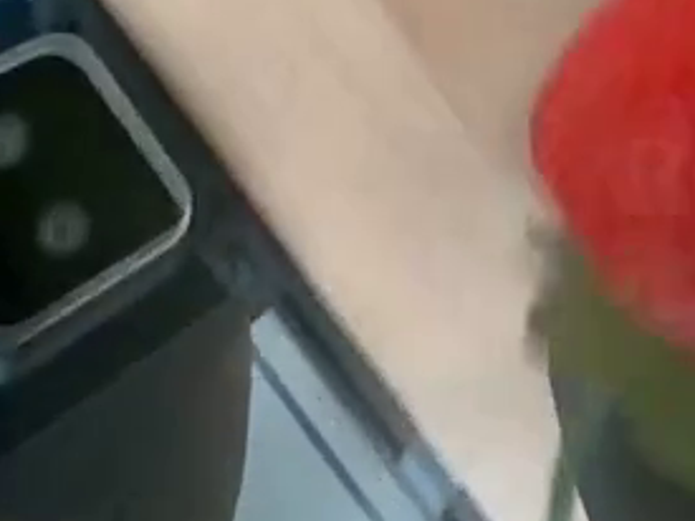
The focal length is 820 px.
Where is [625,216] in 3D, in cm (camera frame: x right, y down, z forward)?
(2.0, -0.3, 6.0)

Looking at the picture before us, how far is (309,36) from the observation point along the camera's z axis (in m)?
0.120

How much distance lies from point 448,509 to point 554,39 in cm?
10.4

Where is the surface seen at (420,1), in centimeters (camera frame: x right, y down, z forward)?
(0.9, -3.3, 10.2)

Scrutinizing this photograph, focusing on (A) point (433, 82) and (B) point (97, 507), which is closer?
(B) point (97, 507)

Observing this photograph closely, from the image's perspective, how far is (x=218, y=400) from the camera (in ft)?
0.279

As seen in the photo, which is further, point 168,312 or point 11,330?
point 168,312

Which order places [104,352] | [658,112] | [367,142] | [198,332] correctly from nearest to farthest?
[658,112], [198,332], [367,142], [104,352]

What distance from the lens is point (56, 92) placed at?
144 mm

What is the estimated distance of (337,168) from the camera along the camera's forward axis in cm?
13.2

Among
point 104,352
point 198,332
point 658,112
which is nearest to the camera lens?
point 658,112

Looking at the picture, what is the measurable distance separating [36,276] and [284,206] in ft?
0.144

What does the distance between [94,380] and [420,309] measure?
0.191 feet

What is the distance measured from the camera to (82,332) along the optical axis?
0.459 ft

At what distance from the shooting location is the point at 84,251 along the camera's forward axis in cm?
14.0

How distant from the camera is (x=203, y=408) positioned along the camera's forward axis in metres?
0.081

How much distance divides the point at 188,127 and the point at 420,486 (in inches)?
3.33

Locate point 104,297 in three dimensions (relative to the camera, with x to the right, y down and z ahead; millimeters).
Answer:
(-42, 6, 141)

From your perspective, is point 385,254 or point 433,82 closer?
point 433,82

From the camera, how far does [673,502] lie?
0.080 meters

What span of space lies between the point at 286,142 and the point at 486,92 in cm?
4.5

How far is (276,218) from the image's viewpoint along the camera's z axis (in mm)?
153
